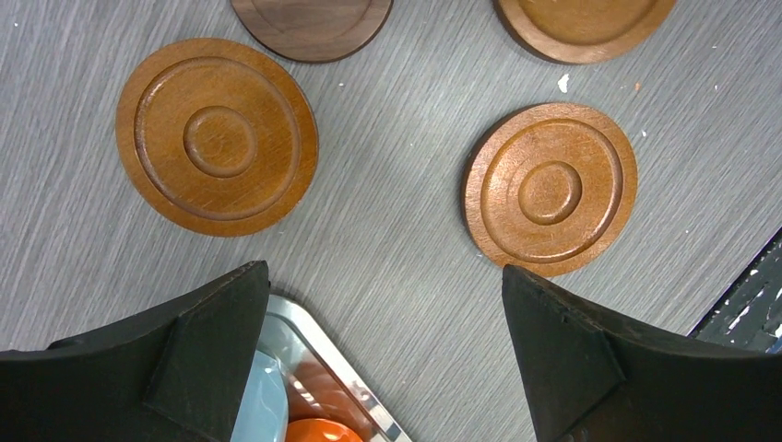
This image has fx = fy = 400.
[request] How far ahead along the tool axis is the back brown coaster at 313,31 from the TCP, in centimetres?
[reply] approximately 13.3 cm
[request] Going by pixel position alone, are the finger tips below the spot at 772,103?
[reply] yes
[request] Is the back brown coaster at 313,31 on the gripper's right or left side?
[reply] left
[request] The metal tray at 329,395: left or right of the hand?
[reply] left
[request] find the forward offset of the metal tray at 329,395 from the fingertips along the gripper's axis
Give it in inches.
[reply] approximately 0.2 in
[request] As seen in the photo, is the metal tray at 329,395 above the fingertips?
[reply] no
